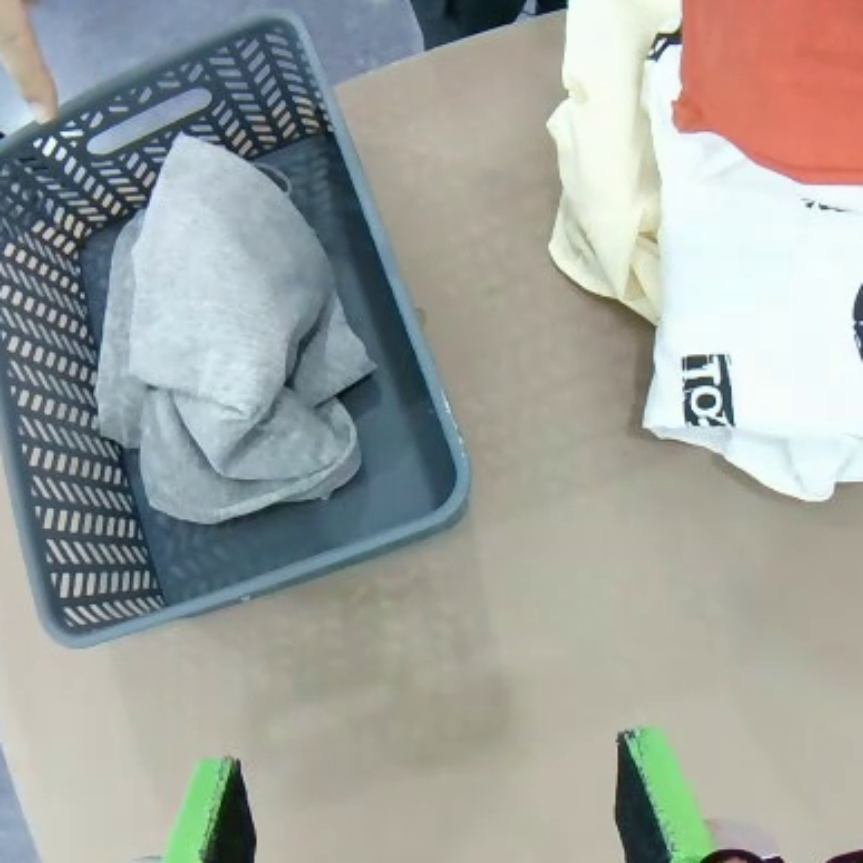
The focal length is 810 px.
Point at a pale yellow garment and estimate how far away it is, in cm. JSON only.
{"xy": [605, 233], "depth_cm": 42.6}
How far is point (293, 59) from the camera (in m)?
0.410
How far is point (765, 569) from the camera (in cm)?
43.6
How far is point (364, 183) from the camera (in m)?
0.362
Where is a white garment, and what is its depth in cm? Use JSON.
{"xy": [779, 273], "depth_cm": 37.4}
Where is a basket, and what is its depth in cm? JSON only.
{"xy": [114, 567], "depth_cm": 45.3}
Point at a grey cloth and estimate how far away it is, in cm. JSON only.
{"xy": [228, 326], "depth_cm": 38.7}
